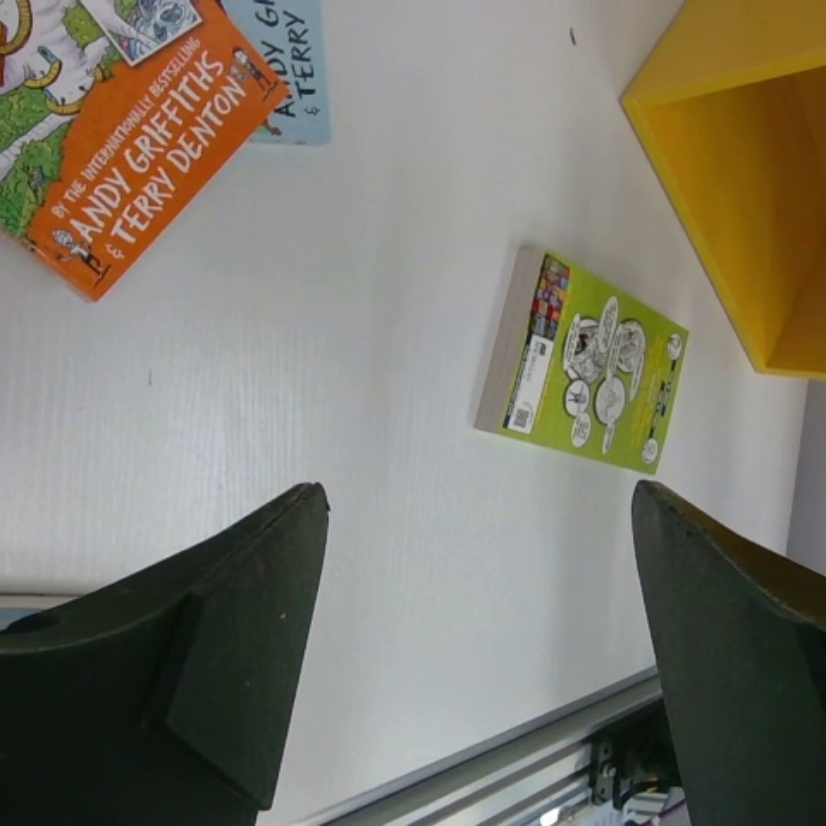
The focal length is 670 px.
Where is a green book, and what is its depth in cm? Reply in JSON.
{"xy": [585, 369], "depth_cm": 49.8}
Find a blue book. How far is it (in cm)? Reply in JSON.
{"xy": [283, 30], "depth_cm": 32.6}
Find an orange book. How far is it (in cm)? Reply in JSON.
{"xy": [76, 119], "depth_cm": 25.5}
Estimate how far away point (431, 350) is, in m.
0.433
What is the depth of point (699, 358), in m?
0.644
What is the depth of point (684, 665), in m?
0.111
